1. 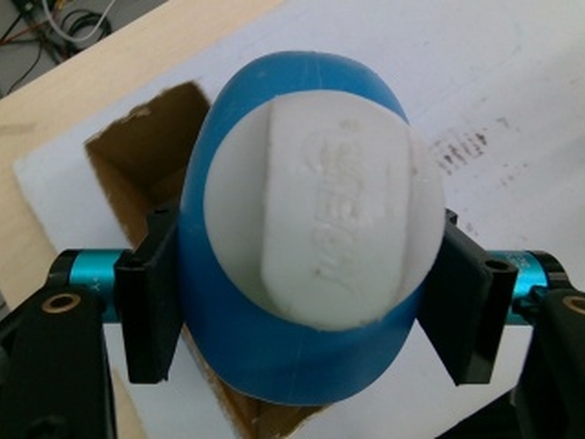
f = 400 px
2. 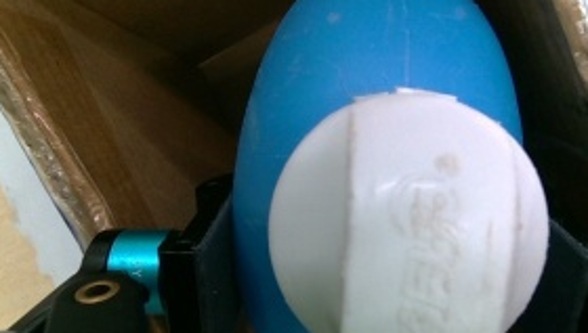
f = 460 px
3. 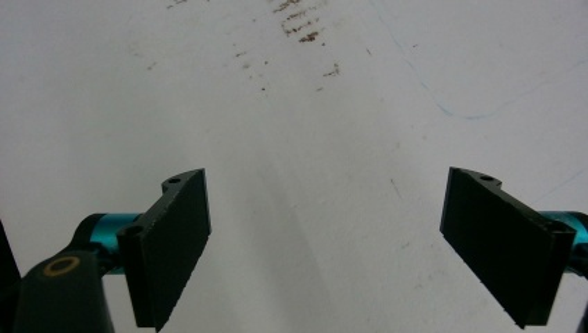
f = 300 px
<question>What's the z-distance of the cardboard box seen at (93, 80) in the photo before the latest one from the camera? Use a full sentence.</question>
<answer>The cardboard box seen at (93, 80) in the photo before the latest one sits 12.1 centimetres from the camera.</answer>
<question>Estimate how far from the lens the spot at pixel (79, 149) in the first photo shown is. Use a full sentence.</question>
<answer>Looking through the camera, the spot at pixel (79, 149) in the first photo shown is about 44.8 centimetres away.</answer>
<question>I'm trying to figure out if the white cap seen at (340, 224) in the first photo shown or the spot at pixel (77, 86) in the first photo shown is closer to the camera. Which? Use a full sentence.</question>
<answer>Of the white cap seen at (340, 224) in the first photo shown and the spot at pixel (77, 86) in the first photo shown, the lower depth value goes to the white cap seen at (340, 224) in the first photo shown.</answer>
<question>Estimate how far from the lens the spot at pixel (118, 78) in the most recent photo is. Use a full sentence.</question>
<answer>The distance between the camera and the spot at pixel (118, 78) in the most recent photo comes out to 21.4 centimetres.</answer>
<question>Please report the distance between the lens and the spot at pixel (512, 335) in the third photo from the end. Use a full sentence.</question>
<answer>In camera coordinates, the spot at pixel (512, 335) in the third photo from the end has a depth of 44.3 centimetres.</answer>
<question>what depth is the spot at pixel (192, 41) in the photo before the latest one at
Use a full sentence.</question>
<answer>The spot at pixel (192, 41) in the photo before the latest one sits 20.8 centimetres from the camera.</answer>
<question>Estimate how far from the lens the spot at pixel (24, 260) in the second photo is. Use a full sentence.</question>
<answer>The camera sees the spot at pixel (24, 260) in the second photo at a depth of 27.5 centimetres.</answer>
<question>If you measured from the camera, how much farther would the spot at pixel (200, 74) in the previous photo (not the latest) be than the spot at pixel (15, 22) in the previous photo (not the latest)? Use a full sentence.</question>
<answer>The additional distance from the camera to the spot at pixel (200, 74) in the previous photo (not the latest), beyond the spot at pixel (15, 22) in the previous photo (not the latest), is 14.3 centimetres.</answer>
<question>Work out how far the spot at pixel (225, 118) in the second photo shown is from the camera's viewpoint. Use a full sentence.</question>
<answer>The range from the camera to the spot at pixel (225, 118) in the second photo shown is 24.6 centimetres.</answer>
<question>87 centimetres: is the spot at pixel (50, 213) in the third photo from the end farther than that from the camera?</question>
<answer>No</answer>
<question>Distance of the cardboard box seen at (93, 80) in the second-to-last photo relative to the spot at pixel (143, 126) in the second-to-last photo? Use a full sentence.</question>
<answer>From the spot at pixel (143, 126) in the second-to-last photo to the cardboard box seen at (93, 80) in the second-to-last photo it is 2.4 centimetres.</answer>
